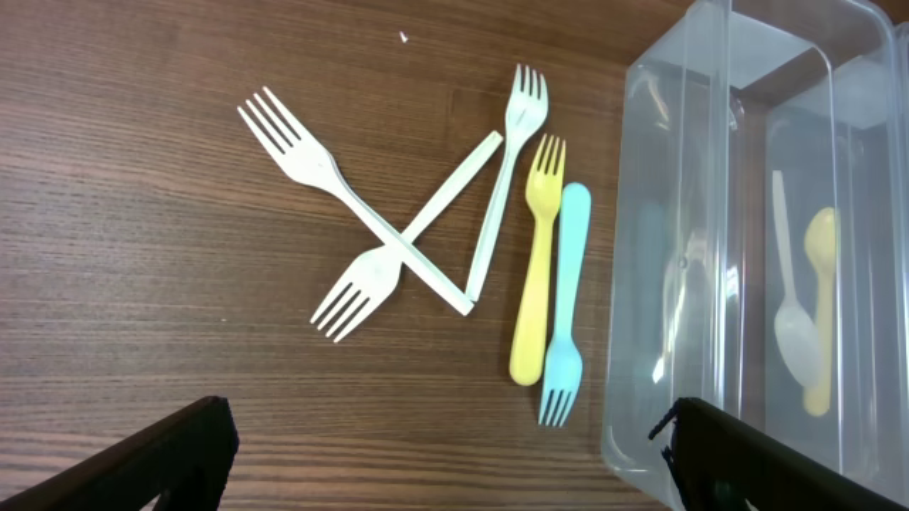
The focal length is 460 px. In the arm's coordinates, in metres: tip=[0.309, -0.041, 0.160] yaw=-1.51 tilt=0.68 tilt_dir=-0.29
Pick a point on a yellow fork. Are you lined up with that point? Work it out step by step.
Yellow fork: at (544, 179)
Going straight down, the gripper lands at: (368, 365)
Error right in the image ≈ 0.108 m
Error up in the image ≈ 0.120 m
Image right, in the arm's axes = (cos(yaw), sin(yaw)) = (cos(-1.51), sin(-1.51)) = (0.061, -0.998)
Image up, in the arm's axes = (-sin(yaw), cos(yaw)) = (0.998, 0.061)
Move = error right × image right + error up × image up = 0.108 × (0.061, -0.998) + 0.120 × (0.998, 0.061) = (0.126, -0.100) m
Goal = tip + move = (0.309, -0.041) + (0.126, -0.100) = (0.435, -0.141) m
Length of the move = √(0.126² + (-0.100)²) = 0.161 m
Lined up (within 0.02 m)? 0.161 ≥ 0.02, so no
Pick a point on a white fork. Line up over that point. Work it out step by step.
White fork: at (304, 161)
Going straight down, the gripper lands at: (368, 365)
Error right in the image ≈ -0.041 m
Error up in the image ≈ 0.115 m
Image right, in the arm's axes = (cos(yaw), sin(yaw)) = (cos(-1.51), sin(-1.51)) = (0.061, -0.998)
Image up, in the arm's axes = (-sin(yaw), cos(yaw)) = (0.998, 0.061)
Move = error right × image right + error up × image up = -0.041 × (0.061, -0.998) + 0.115 × (0.998, 0.061) = (0.112, 0.048) m
Goal = tip + move = (0.309, -0.041) + (0.112, 0.048) = (0.421, 0.007) m
Length of the move = √(0.112² + 0.048²) = 0.122 m
Already lined up (within 0.02 m)? 0.122 ≥ 0.02, so no
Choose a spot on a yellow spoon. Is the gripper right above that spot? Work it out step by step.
Yellow spoon: at (821, 227)
Going straight down, the gripper lands at: (368, 365)
Error right in the image ≈ 0.331 m
Error up in the image ≈ 0.100 m
Image right, in the arm's axes = (cos(yaw), sin(yaw)) = (cos(-1.51), sin(-1.51)) = (0.061, -0.998)
Image up, in the arm's axes = (-sin(yaw), cos(yaw)) = (0.998, 0.061)
Move = error right × image right + error up × image up = 0.331 × (0.061, -0.998) + 0.100 × (0.998, 0.061) = (0.120, -0.324) m
Goal = tip + move = (0.309, -0.041) + (0.120, -0.324) = (0.429, -0.365) m
Length of the move = √(0.120² + (-0.324)²) = 0.346 m
Lined up (within 0.02 m)? 0.346 ≥ 0.02, so no
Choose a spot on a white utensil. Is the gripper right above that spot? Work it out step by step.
White utensil: at (529, 104)
Going straight down, the gripper lands at: (368, 365)
Error right in the image ≈ 0.094 m
Error up in the image ≈ 0.167 m
Image right, in the arm's axes = (cos(yaw), sin(yaw)) = (cos(-1.51), sin(-1.51)) = (0.061, -0.998)
Image up, in the arm's axes = (-sin(yaw), cos(yaw)) = (0.998, 0.061)
Move = error right × image right + error up × image up = 0.094 × (0.061, -0.998) + 0.167 × (0.998, 0.061) = (0.172, -0.084) m
Goal = tip + move = (0.309, -0.041) + (0.172, -0.084) = (0.481, -0.125) m
Length of the move = √(0.172² + (-0.084)²) = 0.191 m
Lined up (within 0.02 m)? 0.191 ≥ 0.02, so no
